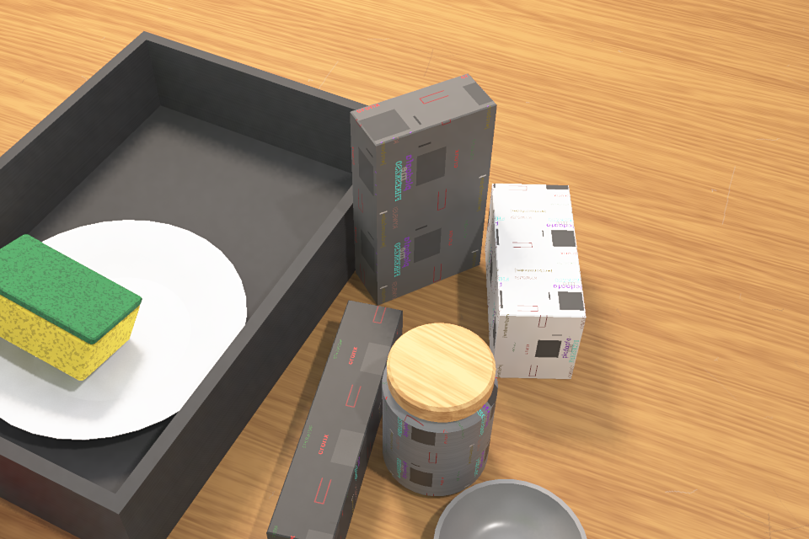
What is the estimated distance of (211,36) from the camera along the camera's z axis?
0.976 metres

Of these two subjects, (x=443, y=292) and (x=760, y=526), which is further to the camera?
(x=443, y=292)

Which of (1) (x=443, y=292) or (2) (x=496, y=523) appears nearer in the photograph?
(2) (x=496, y=523)

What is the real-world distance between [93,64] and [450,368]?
543mm

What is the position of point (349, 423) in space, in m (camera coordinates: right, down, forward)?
(-0.035, 0.098, 0.633)

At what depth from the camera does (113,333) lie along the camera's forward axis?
0.678 metres

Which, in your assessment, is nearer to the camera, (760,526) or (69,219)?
(760,526)

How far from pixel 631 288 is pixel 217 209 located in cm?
33.9

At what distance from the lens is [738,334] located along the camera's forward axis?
29.14 inches

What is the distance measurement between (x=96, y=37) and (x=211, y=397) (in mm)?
506

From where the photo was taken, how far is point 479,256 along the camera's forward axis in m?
0.773

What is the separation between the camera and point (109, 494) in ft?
1.847

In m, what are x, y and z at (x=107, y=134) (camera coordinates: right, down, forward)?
(-0.253, -0.115, 0.843)

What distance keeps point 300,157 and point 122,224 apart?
167 millimetres

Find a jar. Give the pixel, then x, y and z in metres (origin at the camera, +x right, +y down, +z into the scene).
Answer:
[438, 408], at (0.020, 0.081, 0.572)

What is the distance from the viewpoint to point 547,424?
0.686 meters

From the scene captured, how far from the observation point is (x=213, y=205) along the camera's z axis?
81.7cm

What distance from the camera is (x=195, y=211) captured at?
81.2 cm
